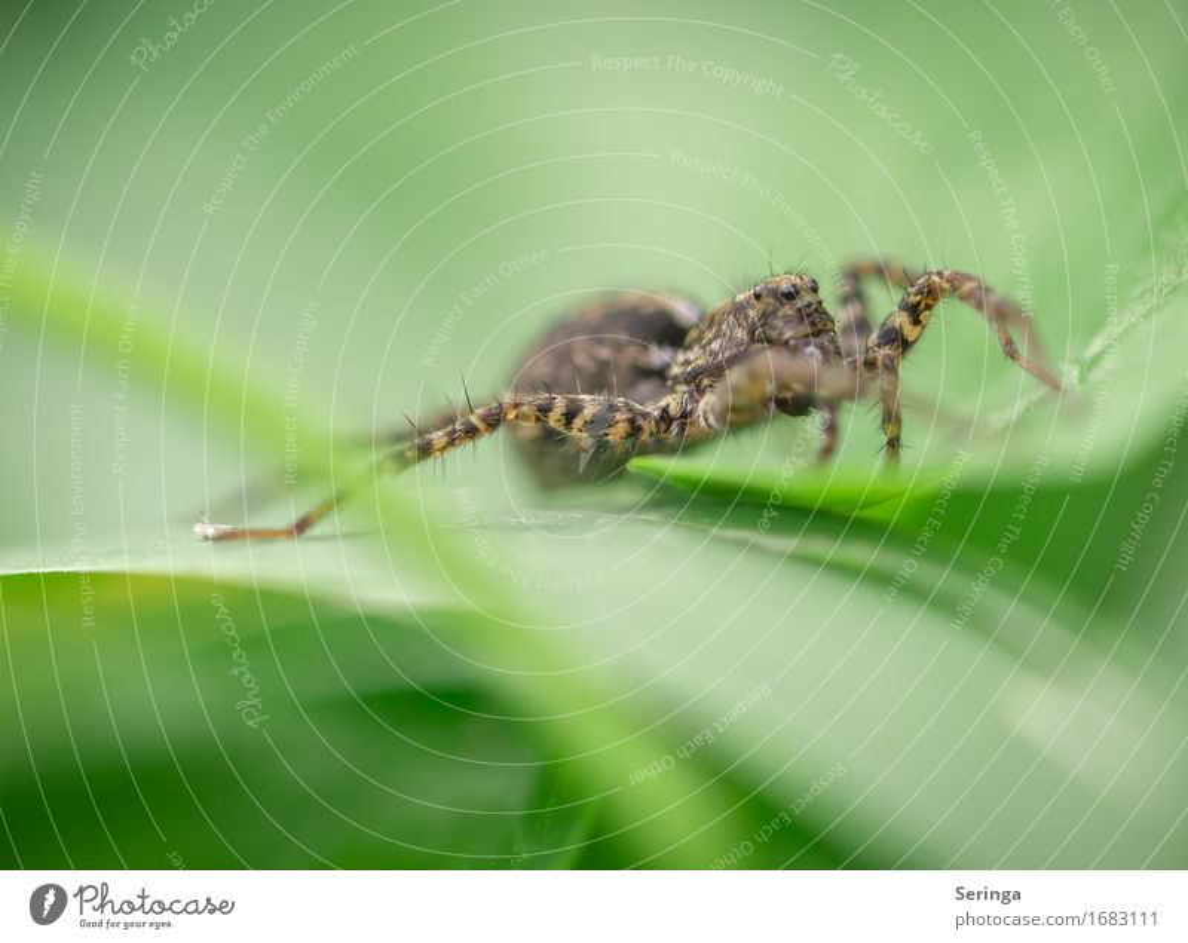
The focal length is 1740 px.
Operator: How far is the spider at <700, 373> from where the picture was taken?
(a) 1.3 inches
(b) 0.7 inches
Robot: a
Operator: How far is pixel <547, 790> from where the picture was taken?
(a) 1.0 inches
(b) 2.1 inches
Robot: a
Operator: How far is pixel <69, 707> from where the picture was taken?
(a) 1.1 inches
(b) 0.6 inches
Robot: a
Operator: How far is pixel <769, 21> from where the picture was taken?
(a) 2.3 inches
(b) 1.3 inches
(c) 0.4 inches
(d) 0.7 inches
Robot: b
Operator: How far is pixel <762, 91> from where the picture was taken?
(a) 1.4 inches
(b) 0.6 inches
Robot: a
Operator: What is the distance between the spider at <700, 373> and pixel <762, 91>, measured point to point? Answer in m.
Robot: 0.006 meters
